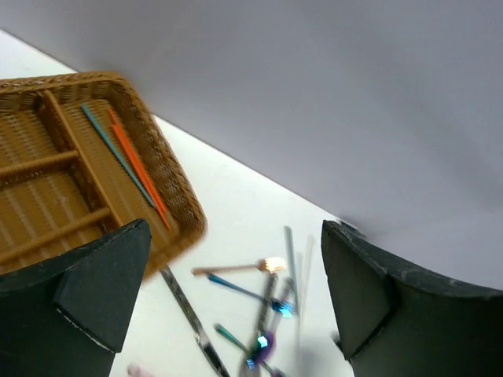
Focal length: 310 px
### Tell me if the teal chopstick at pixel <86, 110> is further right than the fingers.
no

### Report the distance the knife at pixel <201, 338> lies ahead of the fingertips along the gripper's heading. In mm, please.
Roughly 45 mm ahead of the tips.

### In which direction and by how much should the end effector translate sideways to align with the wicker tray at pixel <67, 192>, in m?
Roughly 0.239 m to the left for the wicker tray at pixel <67, 192>.

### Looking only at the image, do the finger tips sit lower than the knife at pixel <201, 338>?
No.

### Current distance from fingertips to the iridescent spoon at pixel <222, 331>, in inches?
About 16.7 in from the iridescent spoon at pixel <222, 331>.

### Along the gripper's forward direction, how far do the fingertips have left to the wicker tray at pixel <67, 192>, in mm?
Looks like 179 mm.

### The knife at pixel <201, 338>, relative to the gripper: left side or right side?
Going by the photo, left.

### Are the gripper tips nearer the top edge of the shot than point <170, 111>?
No.

